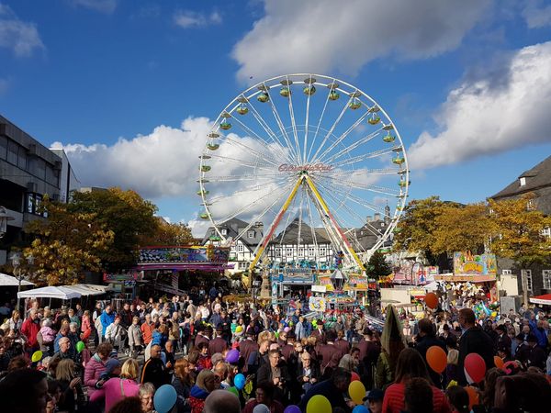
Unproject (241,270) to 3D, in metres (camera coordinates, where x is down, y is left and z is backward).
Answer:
(10.52, 5.68, -77.50)

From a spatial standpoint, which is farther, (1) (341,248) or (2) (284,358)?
(1) (341,248)

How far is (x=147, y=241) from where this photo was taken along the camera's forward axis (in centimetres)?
4678

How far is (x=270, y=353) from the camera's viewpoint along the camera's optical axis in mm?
7238

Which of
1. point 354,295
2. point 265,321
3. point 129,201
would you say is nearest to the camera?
point 265,321

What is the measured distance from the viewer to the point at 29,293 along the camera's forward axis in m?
17.4

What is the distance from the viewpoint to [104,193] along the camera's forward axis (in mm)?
39250

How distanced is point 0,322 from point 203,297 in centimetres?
1493

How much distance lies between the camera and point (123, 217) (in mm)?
38156

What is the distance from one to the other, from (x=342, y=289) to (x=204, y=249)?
14870 mm

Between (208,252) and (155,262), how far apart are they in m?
4.16

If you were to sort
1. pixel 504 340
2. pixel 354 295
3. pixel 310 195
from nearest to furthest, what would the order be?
pixel 504 340
pixel 354 295
pixel 310 195

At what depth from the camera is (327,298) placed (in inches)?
857

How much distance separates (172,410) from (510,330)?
38.8 feet

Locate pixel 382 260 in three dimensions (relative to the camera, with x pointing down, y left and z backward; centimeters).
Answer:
(704, -1402, -6159)

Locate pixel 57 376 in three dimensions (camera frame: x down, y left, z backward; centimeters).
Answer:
(218, 280, -603)

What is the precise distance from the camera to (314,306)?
70.1 ft

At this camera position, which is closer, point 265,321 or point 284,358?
point 284,358

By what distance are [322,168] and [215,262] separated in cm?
1137

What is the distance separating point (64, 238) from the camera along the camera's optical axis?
29.4 metres

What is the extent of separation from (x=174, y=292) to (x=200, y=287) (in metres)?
6.53

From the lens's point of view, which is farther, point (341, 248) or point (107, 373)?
point (341, 248)

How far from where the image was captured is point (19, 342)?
361 inches
